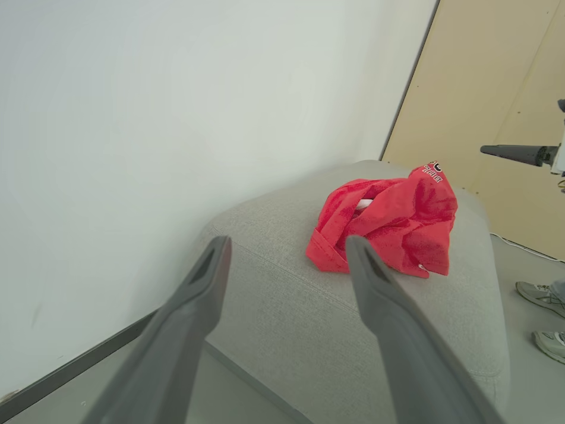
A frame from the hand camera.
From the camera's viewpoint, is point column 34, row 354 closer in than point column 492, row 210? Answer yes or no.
Yes
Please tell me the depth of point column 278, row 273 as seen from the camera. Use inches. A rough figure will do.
It's roughly 17 inches from the lens.
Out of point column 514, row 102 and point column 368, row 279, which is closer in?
Point column 368, row 279, by the look of it.
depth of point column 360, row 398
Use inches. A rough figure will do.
Close to 15 inches.
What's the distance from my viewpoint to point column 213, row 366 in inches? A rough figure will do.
About 24 inches from the camera.
